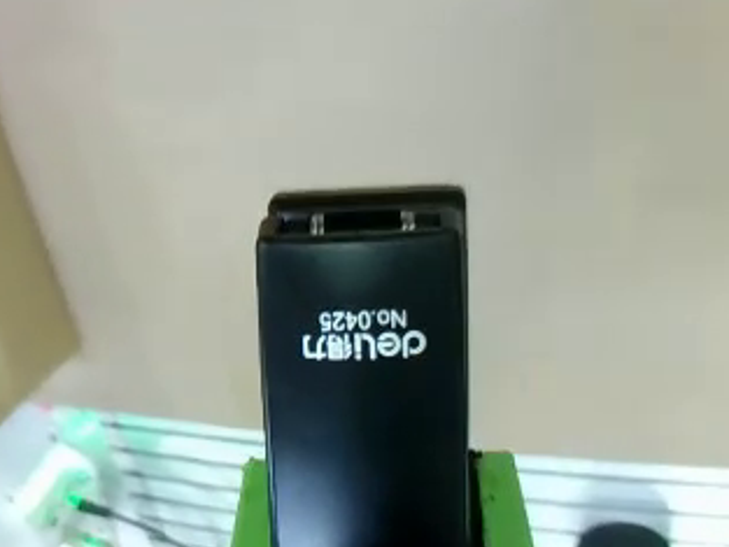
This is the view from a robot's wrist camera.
1. How far from the surface at (x=61, y=531) is the black stapler at pixel (x=364, y=336)? Reply in plain English.
Somewhere around 29.3 inches.
